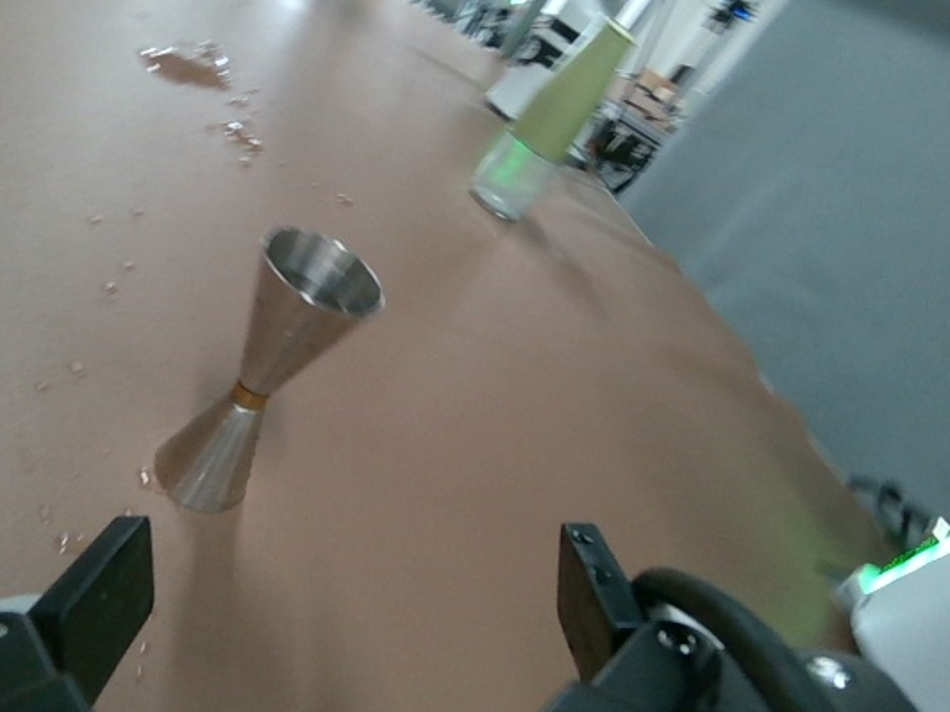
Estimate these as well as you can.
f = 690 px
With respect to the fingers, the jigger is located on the left.
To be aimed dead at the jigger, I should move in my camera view up.
